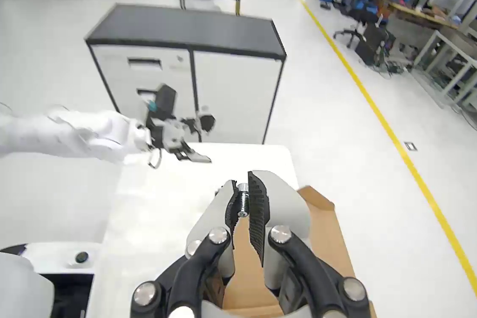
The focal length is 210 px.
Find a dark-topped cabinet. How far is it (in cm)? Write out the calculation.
Position in the image: (187, 70)
Endpoints: (92, 58), (278, 85)
Apparent size = sqrt((278 - 92)^2 + (85 - 58)^2) = 188 px
Actual size ≈ 73.1 cm
Depth = focal length * actual size / apparent size = 210 * 73.1 / 188 = 81.7 cm
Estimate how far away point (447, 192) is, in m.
1.803
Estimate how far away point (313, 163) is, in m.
1.737
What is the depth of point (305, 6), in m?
3.901
